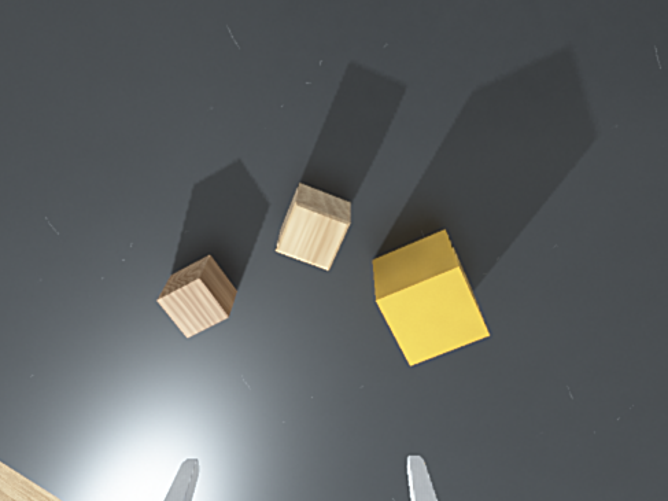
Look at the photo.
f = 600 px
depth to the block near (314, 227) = 31 cm
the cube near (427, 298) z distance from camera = 31 cm
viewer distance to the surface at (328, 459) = 43 cm
